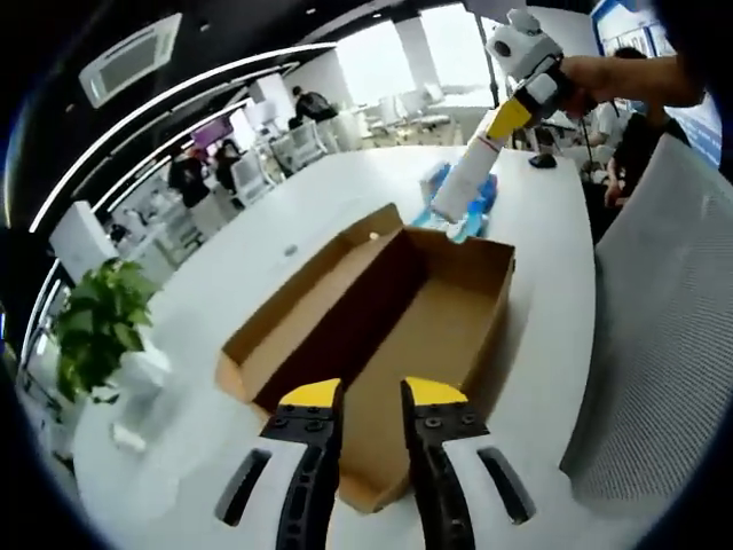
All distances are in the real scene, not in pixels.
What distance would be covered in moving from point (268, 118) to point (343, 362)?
4.22 m

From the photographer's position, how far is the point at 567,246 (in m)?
0.32

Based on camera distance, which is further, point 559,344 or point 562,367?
point 559,344

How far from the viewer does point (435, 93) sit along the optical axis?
3301mm

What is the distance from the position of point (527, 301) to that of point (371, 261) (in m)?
0.22

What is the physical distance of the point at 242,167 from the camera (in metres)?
2.16

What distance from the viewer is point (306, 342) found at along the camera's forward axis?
236 mm

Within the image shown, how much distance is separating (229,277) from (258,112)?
3.81 m

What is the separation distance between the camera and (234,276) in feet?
1.80

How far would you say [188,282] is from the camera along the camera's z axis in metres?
0.63

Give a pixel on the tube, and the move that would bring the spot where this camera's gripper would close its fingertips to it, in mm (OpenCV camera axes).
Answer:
(460, 183), offset (77, -128, 65)

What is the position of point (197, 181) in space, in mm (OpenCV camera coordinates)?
(-1957, -1019, 2011)

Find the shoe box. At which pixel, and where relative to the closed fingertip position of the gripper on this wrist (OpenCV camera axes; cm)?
(378, 332), offset (0.8, 2.8, 19.2)

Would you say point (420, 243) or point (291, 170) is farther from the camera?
point (291, 170)

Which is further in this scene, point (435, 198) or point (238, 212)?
point (238, 212)

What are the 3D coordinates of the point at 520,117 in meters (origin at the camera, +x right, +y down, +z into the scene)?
(0.129, -0.138, 0.152)

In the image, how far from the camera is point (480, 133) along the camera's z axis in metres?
0.17

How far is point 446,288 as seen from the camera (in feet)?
1.12

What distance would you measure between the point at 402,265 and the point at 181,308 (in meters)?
0.64
